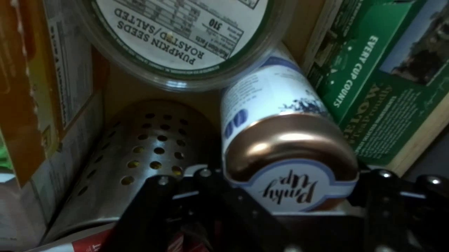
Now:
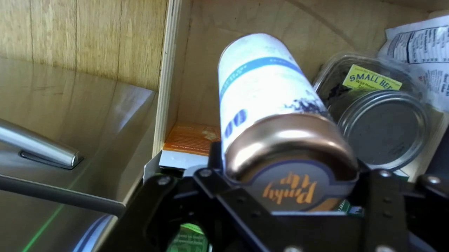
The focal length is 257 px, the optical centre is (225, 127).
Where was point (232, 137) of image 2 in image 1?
moved
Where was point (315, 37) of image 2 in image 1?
out of view
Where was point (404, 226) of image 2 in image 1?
on the gripper
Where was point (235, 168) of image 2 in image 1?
moved
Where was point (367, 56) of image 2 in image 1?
out of view
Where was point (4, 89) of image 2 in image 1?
out of view
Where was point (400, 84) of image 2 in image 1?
out of view
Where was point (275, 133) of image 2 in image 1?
moved
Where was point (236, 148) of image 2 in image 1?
moved
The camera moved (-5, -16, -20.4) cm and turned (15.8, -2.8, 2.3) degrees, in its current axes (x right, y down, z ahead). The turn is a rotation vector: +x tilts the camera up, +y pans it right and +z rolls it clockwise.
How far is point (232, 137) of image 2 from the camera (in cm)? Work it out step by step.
Match in image 1: it moved, so can't triangulate
Depth by eye ≈ 13.1 cm
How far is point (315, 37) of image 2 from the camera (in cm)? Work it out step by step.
Match in image 1: out of view, so can't triangulate
Depth by eye ≈ 33.9 cm
